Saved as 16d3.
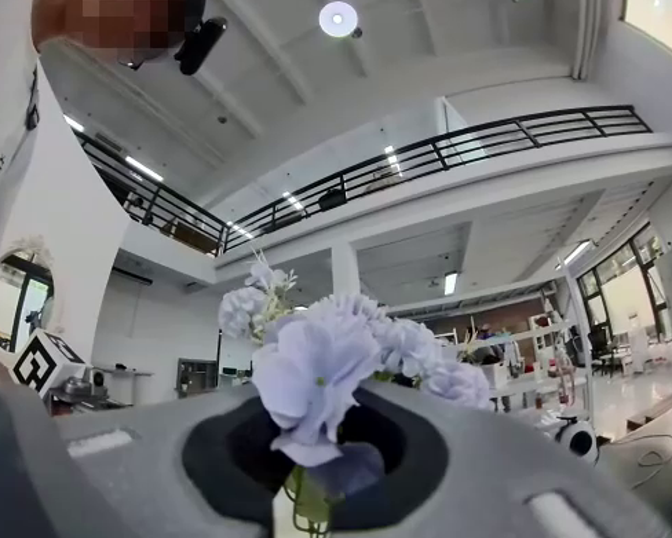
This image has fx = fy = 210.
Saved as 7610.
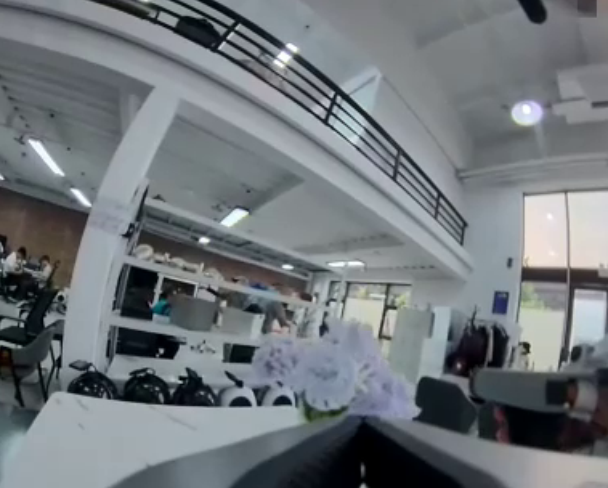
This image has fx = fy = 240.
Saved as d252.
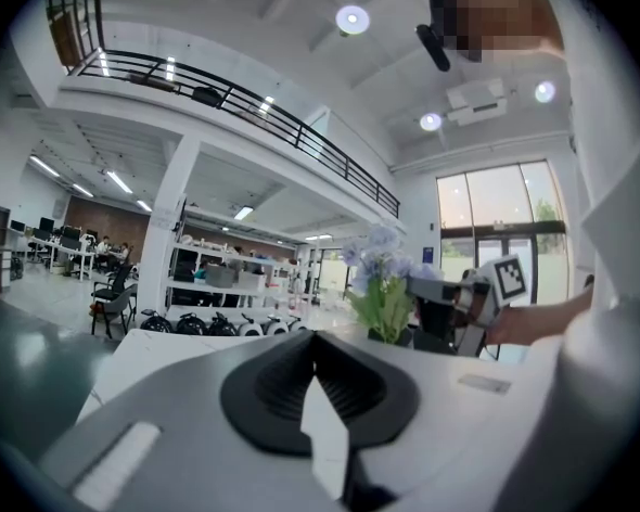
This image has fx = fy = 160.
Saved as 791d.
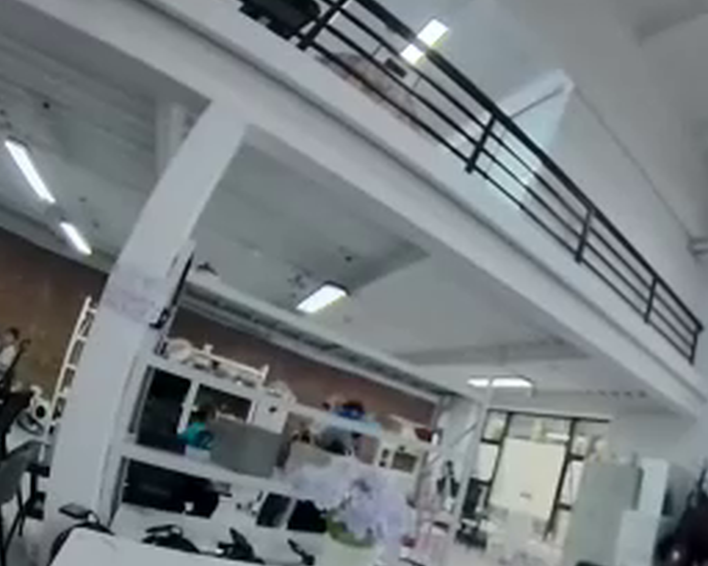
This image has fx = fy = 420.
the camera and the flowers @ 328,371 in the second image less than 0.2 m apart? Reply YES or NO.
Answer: YES.
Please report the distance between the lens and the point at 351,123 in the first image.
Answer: 3.33 m.
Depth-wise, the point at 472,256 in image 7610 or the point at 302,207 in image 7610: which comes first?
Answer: The point at 302,207 in image 7610.
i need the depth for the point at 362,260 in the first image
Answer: 3.15 m.
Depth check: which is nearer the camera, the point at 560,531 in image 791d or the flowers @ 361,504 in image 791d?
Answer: The flowers @ 361,504 in image 791d.
